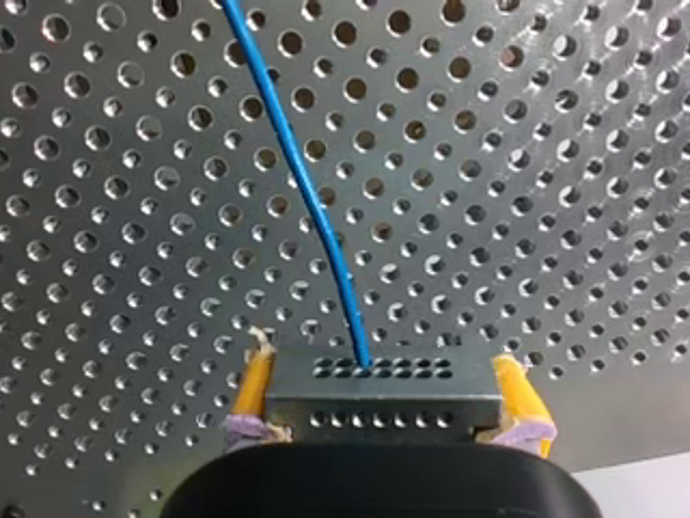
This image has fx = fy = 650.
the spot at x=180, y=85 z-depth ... 23 centimeters.
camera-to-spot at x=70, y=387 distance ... 29 centimeters.
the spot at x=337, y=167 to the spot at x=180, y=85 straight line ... 6 centimeters.
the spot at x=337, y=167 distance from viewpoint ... 25 centimeters.
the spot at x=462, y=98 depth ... 24 centimeters.
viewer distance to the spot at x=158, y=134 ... 24 centimeters.
